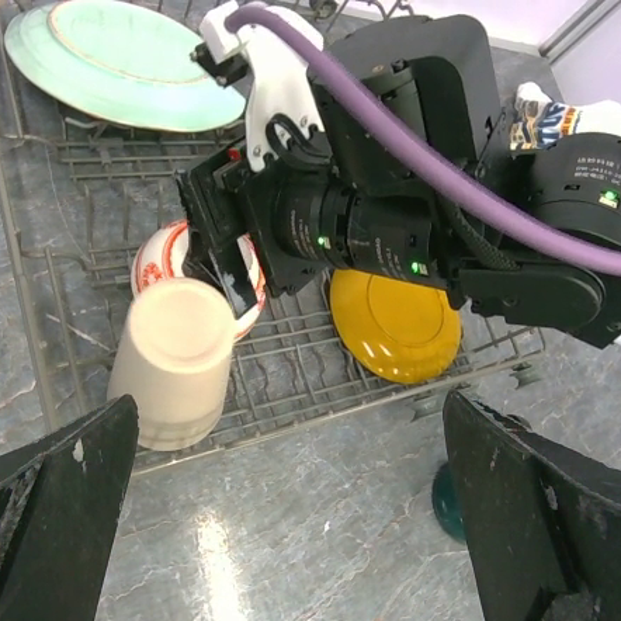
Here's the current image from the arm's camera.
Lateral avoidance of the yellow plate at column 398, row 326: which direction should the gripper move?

left

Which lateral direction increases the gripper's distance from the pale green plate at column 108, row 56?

right

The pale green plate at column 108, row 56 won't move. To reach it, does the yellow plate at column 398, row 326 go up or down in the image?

up

